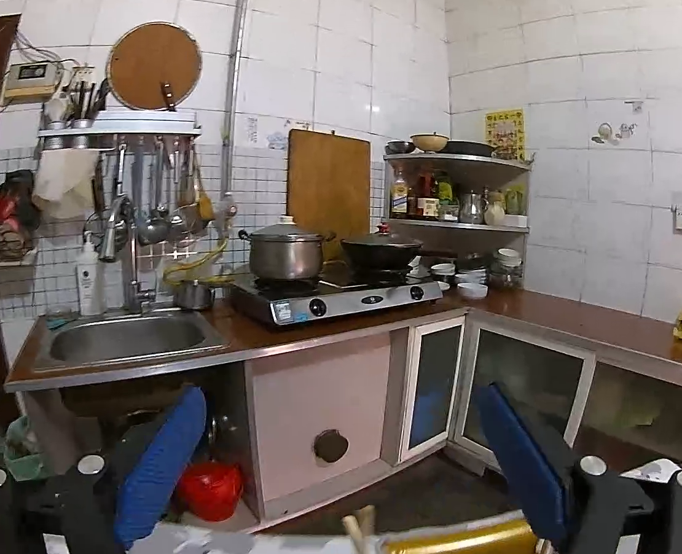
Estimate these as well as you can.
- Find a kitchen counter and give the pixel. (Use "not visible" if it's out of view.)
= [587, 325]
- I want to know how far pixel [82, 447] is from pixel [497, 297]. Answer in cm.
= 180
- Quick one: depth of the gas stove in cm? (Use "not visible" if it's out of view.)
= 115
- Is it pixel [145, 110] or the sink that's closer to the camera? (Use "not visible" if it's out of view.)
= sink
